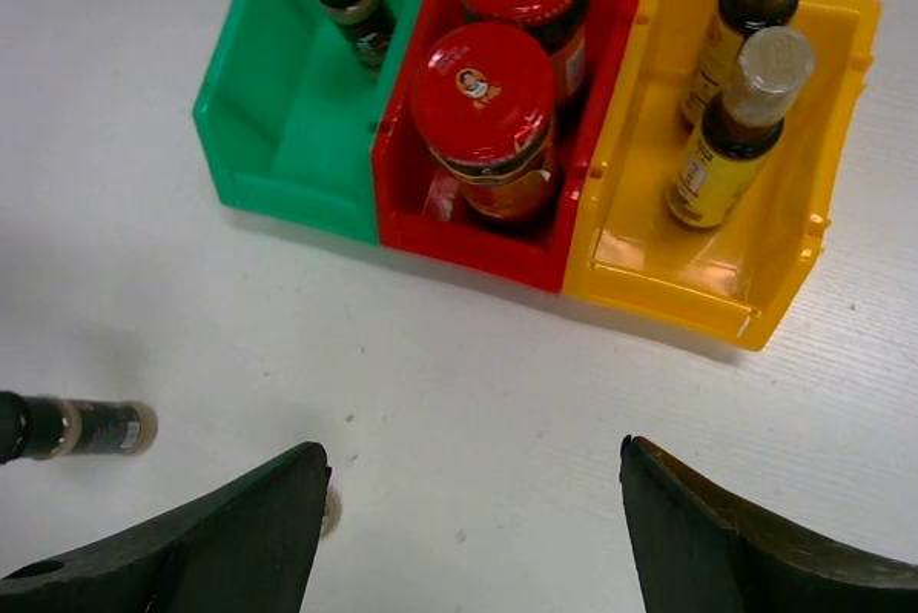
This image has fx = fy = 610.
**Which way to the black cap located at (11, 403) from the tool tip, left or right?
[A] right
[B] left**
B

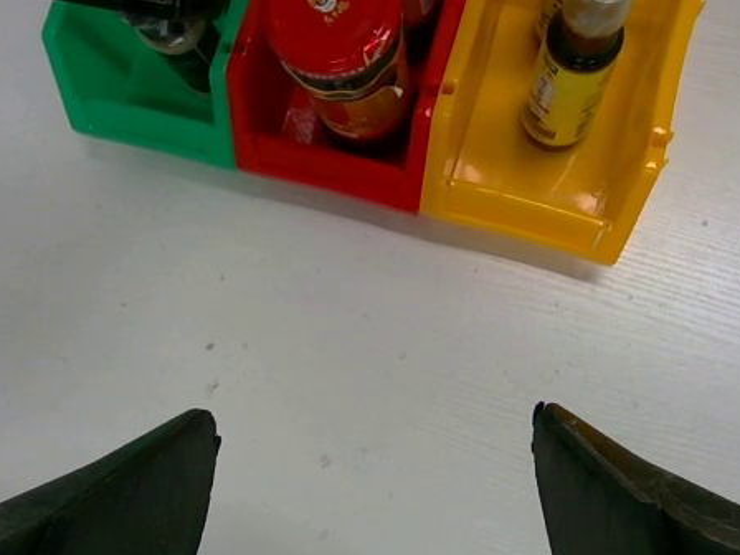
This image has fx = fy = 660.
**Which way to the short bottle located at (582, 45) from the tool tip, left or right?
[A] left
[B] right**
B

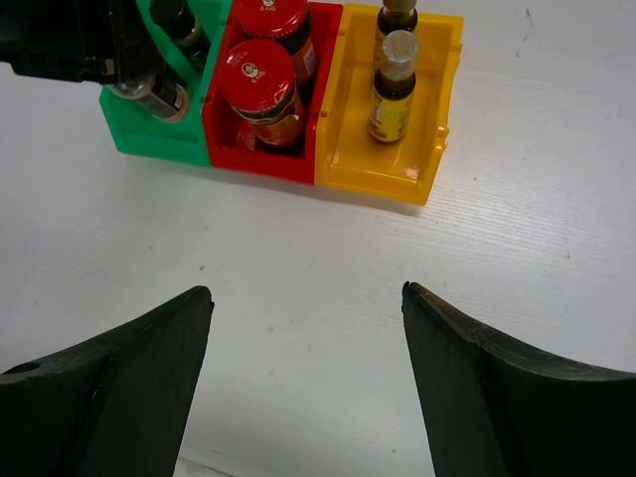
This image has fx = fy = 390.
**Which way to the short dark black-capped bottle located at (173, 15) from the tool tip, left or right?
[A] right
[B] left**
B

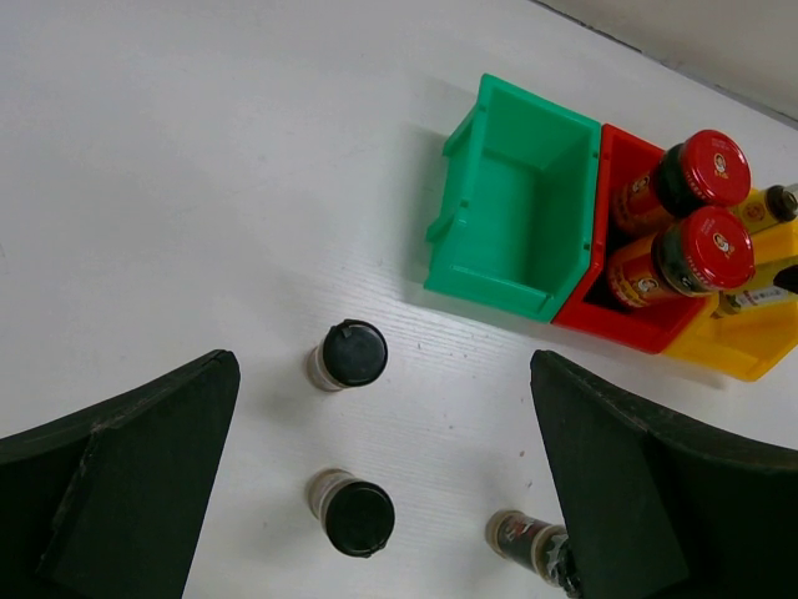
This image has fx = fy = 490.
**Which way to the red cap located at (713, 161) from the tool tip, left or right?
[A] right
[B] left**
A

